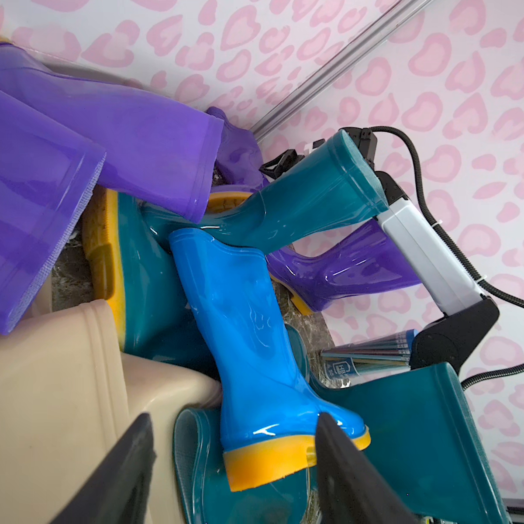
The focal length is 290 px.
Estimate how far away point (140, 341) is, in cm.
31.2
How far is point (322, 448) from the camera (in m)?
0.087
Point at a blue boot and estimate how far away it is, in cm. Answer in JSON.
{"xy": [273, 408], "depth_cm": 27.9}
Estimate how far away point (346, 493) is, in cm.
6.9
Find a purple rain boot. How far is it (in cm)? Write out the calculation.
Pixel: (363, 266)
Endpoints: (287, 287), (399, 250)
Apparent size = √((399 - 287)² + (287 - 250)²) = 118 px
Actual size ≈ 21.3 cm
Distance from the camera = focal length · actual size / apparent size = 290 · 21.3 / 118 = 52.3 cm
